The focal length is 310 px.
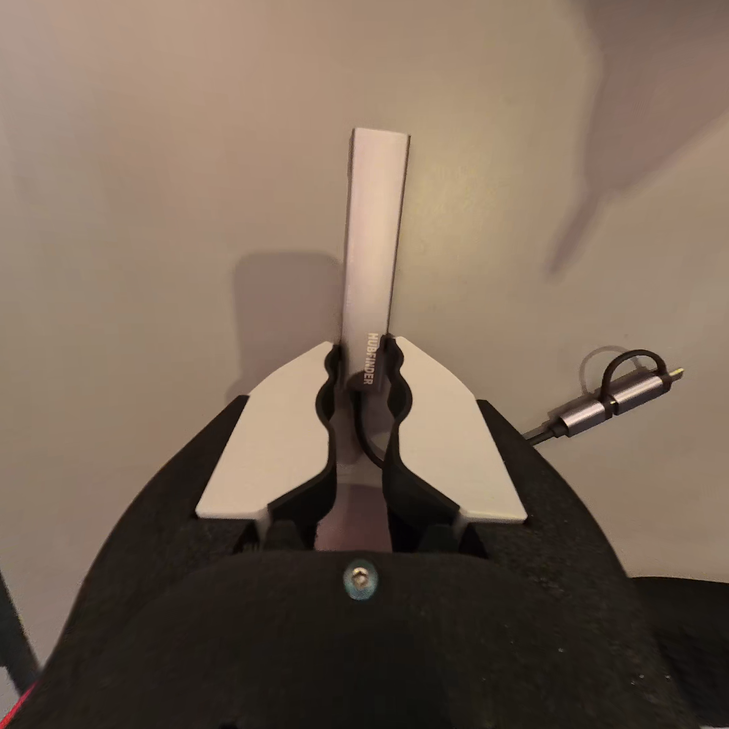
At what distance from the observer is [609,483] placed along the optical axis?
175 millimetres

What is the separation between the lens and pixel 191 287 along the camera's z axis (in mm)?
138

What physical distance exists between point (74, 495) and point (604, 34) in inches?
12.81

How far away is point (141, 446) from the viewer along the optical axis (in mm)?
166

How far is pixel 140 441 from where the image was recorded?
0.17 m

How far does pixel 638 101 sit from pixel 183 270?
0.632 ft

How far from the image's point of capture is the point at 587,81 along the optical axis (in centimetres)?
11.3

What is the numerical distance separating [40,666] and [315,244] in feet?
1.23

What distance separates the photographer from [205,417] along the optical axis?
16.0 centimetres

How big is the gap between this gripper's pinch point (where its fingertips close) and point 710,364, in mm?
171

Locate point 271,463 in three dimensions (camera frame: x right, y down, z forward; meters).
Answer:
(-0.022, 0.024, 0.073)

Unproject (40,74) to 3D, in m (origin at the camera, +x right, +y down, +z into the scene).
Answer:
(-0.118, -0.106, 0.112)

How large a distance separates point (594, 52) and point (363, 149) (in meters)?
0.09

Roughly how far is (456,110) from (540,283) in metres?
0.08

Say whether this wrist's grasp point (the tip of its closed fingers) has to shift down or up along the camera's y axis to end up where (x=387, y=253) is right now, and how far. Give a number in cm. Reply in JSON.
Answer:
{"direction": "up", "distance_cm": 3.8}

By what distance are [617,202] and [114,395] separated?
0.813ft

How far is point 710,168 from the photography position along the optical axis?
0.12 meters

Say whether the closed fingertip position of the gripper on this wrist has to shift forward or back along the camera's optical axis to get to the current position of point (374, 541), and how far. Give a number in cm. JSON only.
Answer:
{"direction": "forward", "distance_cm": 4.6}

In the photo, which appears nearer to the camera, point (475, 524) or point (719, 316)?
point (475, 524)

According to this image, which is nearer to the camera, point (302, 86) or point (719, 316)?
point (302, 86)

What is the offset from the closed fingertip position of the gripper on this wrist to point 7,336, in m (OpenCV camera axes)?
(-0.168, -0.005, 0.001)

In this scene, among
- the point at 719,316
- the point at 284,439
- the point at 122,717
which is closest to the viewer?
the point at 122,717

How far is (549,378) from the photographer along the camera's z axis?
0.501 ft

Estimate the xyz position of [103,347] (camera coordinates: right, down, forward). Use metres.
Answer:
(-0.126, -0.008, 0.147)

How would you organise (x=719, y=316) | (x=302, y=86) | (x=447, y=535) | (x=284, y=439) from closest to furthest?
(x=447, y=535)
(x=284, y=439)
(x=302, y=86)
(x=719, y=316)

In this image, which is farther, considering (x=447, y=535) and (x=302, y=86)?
(x=302, y=86)

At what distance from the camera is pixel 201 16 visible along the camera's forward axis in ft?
0.35
